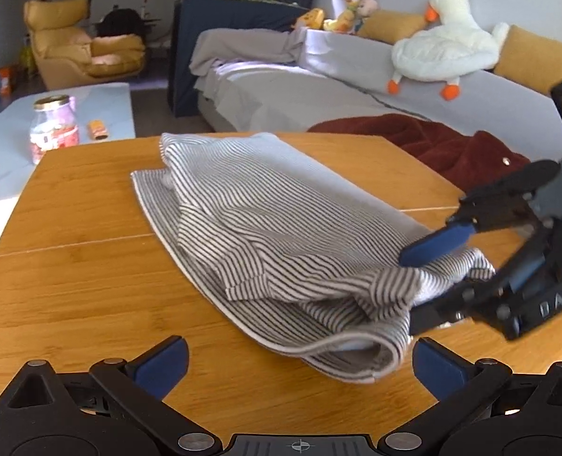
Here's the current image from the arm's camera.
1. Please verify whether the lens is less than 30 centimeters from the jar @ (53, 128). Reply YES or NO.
NO
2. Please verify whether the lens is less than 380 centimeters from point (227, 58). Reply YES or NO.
YES
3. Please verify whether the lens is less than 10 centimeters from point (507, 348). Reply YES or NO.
NO
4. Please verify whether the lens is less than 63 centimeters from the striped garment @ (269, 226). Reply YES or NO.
YES
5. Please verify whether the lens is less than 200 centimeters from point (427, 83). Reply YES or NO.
YES
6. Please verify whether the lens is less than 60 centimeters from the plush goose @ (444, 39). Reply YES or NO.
NO
